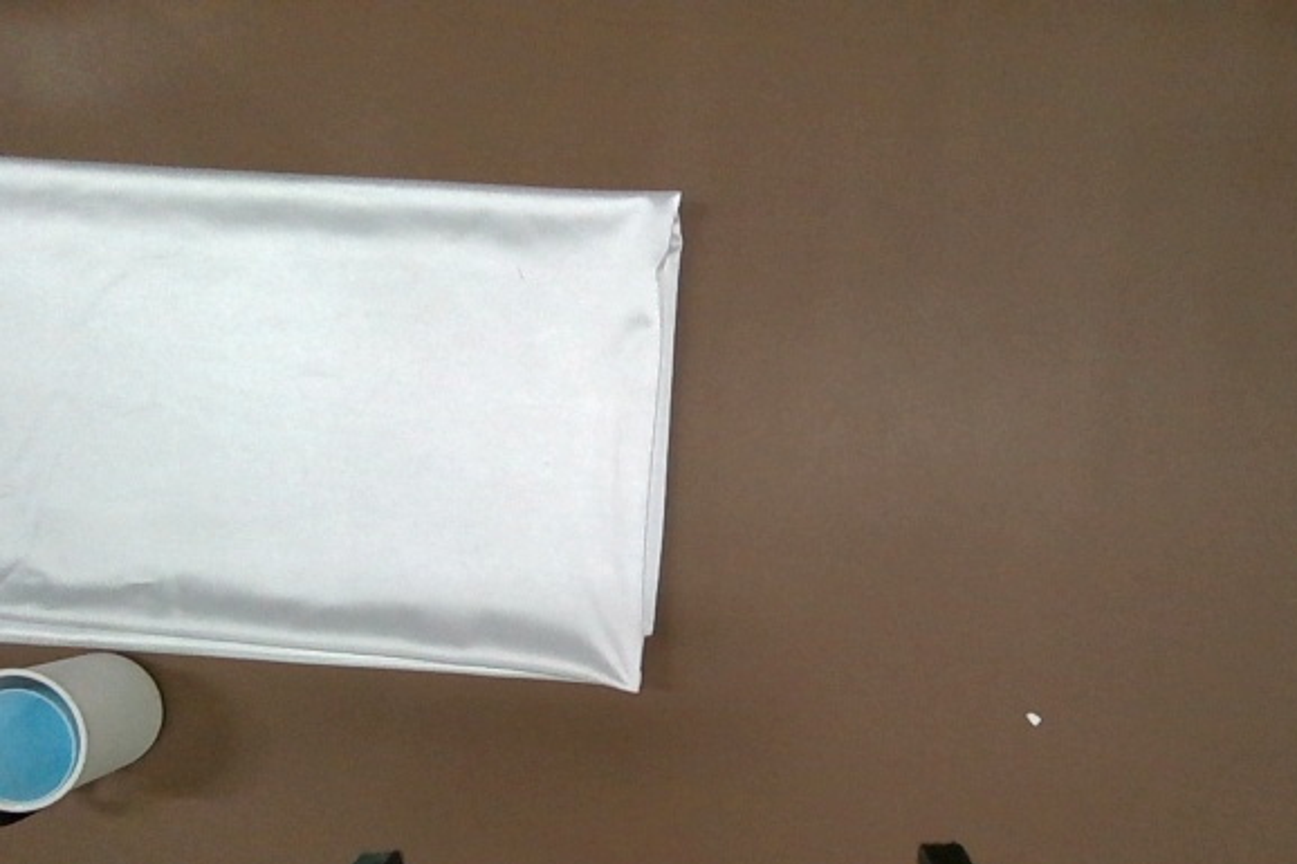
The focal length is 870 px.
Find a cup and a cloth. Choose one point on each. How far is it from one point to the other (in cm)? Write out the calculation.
Cup: at (81, 717), depth ≈ 56.1 cm
Cloth: at (326, 420), depth ≈ 62.6 cm
Offset across the image ≈ 24.1 cm
Depth offset = 62.6 − 56.1 = 6.5 cm
Total distance = √(offset across the image² + depth offset²) = √(24.1² + 6.5²) = 25.0 cm
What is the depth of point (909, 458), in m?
0.614
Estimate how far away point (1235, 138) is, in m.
0.593
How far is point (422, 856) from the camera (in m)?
0.645
